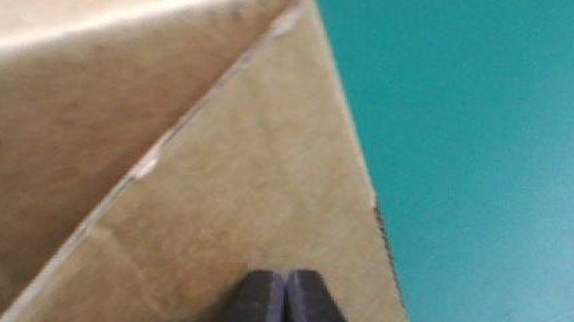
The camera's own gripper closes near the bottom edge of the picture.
### Am I, at my fingertips, closer than 10 cm to the box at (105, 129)?
Yes

